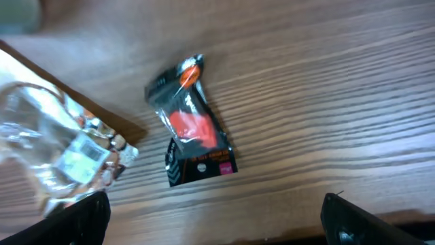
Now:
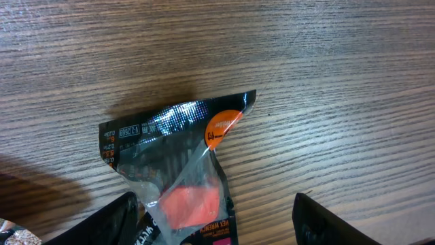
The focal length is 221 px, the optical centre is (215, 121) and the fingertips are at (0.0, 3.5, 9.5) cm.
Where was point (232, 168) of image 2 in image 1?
[223, 112]
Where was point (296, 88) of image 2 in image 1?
[252, 56]
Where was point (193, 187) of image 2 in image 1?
[185, 112]
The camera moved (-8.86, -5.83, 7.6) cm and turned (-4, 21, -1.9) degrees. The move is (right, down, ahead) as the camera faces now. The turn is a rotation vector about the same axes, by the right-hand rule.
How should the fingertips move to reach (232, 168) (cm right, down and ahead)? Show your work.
In image 1: (223, 112)
Lens distortion: small
With the camera's turn undone = (223, 112) rotated by (4, -21, 1.9) degrees = (140, 94)
Parallax in x = 140 - 232 = -92 px
Pixels from centre = 140 - 215 = -75 px
Depth = (focal length * move right - pixels from centre * move ahead) / parallax = (221 * (-8.86) - (-75) * 7.6) / (-92) = (-1958.06 - (-570)) / (-92) = -1388.06 / (-92) = 15.1 cm
Right of the camera = (x - centre x) * depth / focal length = (232 - 215) * 15.1 / 221 = 1.2 cm
Down from the camera = (y - centre y) * depth / focal length = (168 - 121) * 15.1 / 221 = 3.2 cm
Offset = (right, down, depth) - fingertips = (1.2, 3.2, 15.1) - (0.0, 3.5, 9.5) = (1.2, -0.3, 5.6) cm
If I closed now, would that point be between the fingertips? no
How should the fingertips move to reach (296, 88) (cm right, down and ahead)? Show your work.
In image 1: (252, 56)
Lens distortion: small
With the camera's turn undone = (252, 56) rotated by (4, -21, 1.9) degrees = (172, 38)
Parallax in x = 172 - 296 = -124 px
Pixels from centre = 172 - 215 = -43 px
Depth = (focal length * move right - pixels from centre * move ahead) / parallax = (221 * (-8.86) - (-43) * 7.6) / (-124) = (-1958.06 - (-326.8)) / (-124) = -1631.26 / (-124) = 13.2 cm
Right of the camera = (x - centre x) * depth / focal length = (296 - 215) * 13.2 / 221 = 4.8 cm
Down from the camera = (y - centre y) * depth / focal length = (88 - 121) * 13.2 / 221 = -2.0 cm
Offset = (right, down, depth) - fingertips = (4.8, -2.0, 13.2) - (0.0, 3.5, 9.5) = (4.8, -5.5, 3.7) cm
If I closed now, would that point be between the fingertips? no
